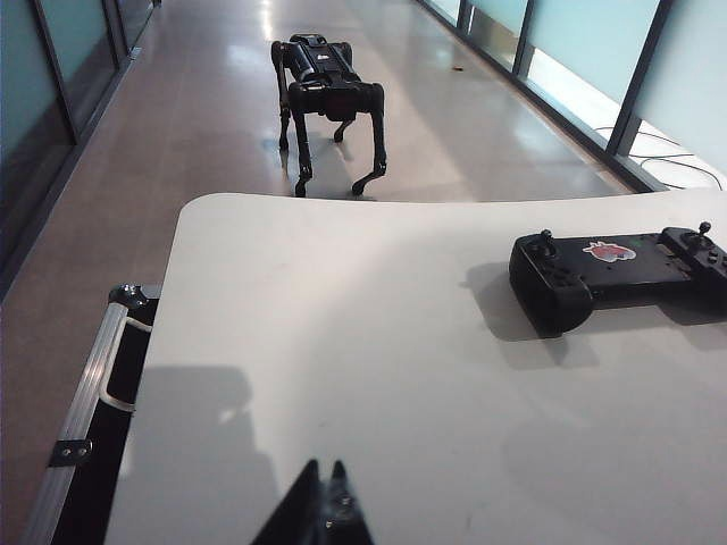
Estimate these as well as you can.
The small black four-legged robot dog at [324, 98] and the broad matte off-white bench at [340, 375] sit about 1.42 meters from each other.
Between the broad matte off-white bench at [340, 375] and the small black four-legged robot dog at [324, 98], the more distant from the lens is the small black four-legged robot dog.
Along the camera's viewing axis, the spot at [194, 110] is 2.51 meters out.
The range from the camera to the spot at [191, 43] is 3.32 meters.
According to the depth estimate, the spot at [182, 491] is 0.32 meters from the camera.
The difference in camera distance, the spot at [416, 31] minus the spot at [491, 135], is 1.45 meters.
